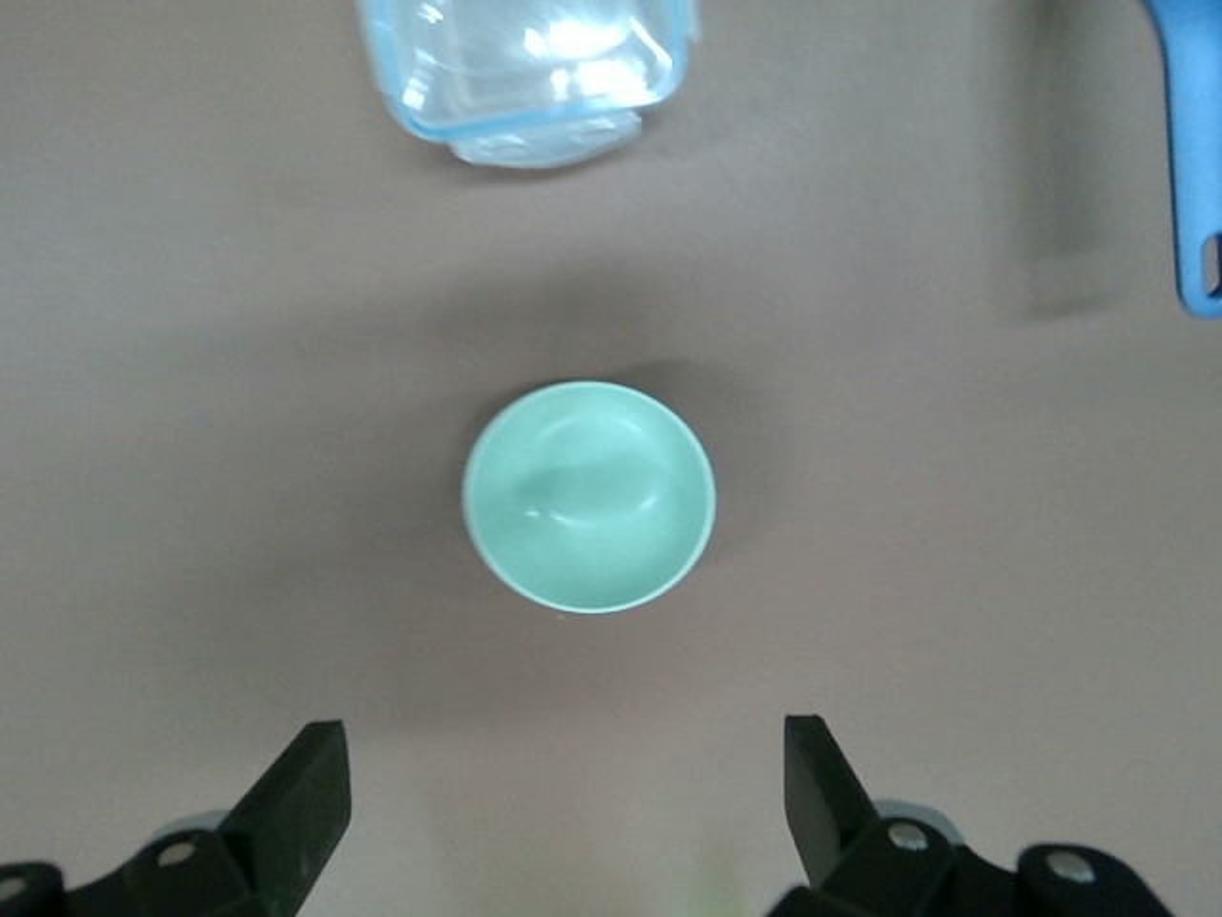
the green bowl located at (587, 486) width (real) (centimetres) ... 13.7
